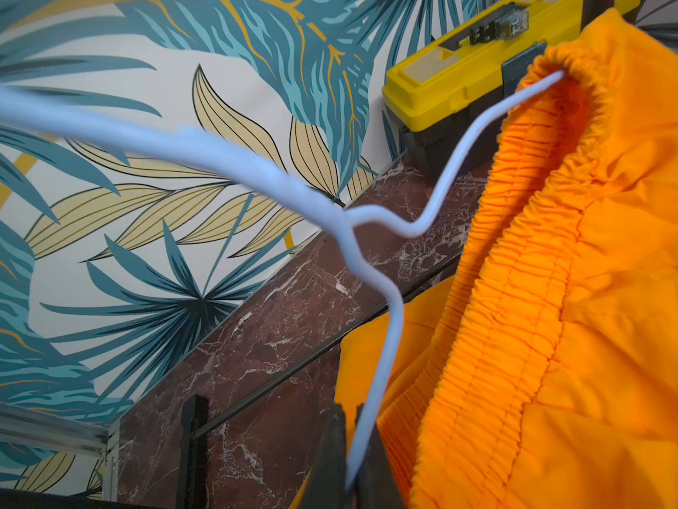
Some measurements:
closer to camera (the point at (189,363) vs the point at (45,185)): the point at (45,185)
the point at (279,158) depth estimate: 56.1 centimetres
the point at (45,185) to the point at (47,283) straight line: 14.3 centimetres
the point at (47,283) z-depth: 45.1 centimetres
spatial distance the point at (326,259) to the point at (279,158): 20.6 centimetres
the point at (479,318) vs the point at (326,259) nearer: the point at (479,318)
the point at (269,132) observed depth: 53.3 centimetres
